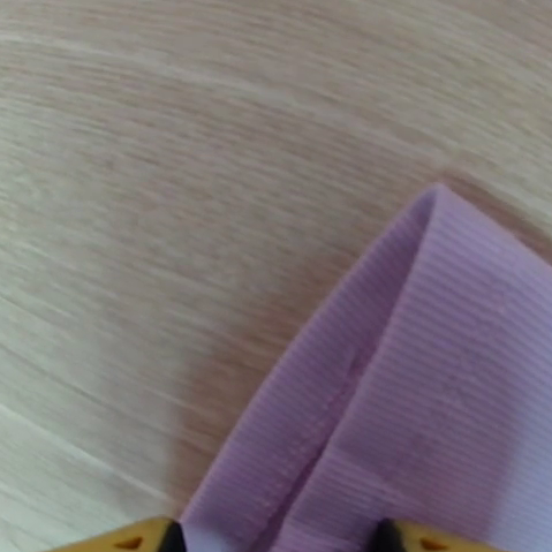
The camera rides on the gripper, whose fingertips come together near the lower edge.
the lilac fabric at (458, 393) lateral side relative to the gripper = right
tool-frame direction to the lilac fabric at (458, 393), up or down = up
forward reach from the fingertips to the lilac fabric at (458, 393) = 0.008 meters
